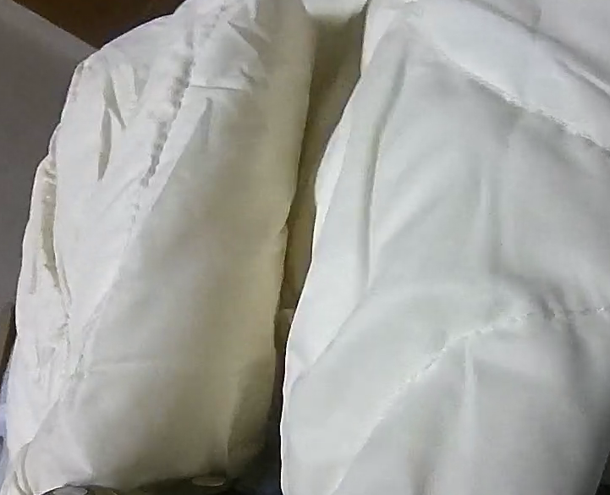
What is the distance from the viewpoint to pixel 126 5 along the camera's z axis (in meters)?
2.289

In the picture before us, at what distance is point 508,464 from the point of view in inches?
2.61

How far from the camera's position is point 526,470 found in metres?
0.066

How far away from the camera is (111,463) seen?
0.095 m

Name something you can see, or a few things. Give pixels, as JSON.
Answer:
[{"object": "garment", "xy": [477, 193]}]

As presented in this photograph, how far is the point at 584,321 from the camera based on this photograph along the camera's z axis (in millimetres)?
70

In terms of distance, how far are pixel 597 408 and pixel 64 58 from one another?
2.815 m

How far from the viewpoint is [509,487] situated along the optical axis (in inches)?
2.57

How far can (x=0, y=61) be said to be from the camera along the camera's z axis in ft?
7.695

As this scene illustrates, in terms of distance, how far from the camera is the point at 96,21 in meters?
2.382

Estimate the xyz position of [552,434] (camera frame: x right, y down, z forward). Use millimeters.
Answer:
(28, 21, 67)

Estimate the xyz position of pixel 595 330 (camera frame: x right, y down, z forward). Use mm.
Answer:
(35, 10, 70)
